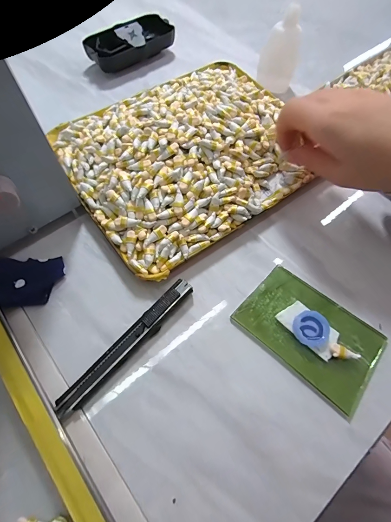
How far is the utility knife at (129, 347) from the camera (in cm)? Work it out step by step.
Edge pixels: (189, 283), (56, 416)
Physical size parallel to the image plane ≈ 14.0 cm
Size in pixels = √((189 - 56)² + (416 - 283)²) = 188 px
Focal length ≈ 280 px
Depth = focal length × physical size / size in pixels = 280 × 14.0 / 188 = 20.9 cm
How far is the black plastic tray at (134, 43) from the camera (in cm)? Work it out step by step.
Edge pixels: (91, 60), (173, 25)
Physical size parallel to the image plane ≈ 11.3 cm
Size in pixels = √((173 - 91)² + (60 - 25)²) = 89 px
Depth = focal length × physical size / size in pixels = 280 × 11.3 / 89 = 35.6 cm
